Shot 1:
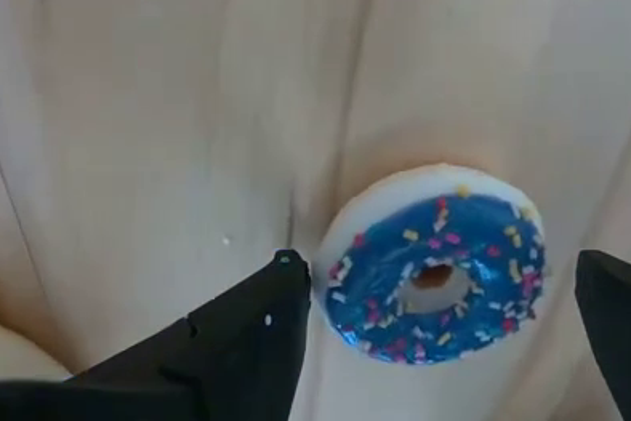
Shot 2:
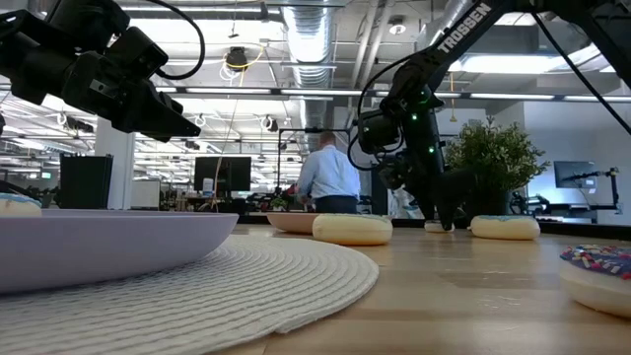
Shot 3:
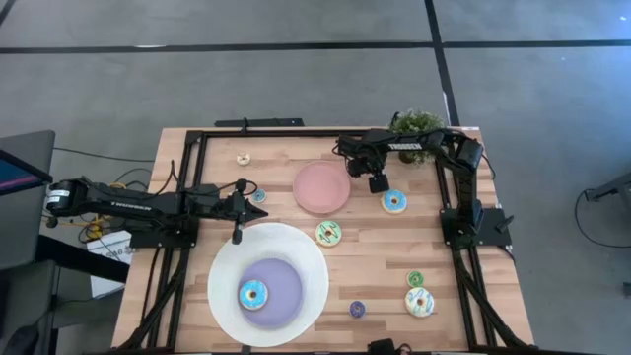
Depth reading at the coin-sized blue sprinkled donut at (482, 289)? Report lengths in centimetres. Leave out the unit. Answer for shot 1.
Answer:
10.2
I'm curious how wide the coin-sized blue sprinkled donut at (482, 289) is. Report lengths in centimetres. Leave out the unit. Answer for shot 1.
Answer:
4.5
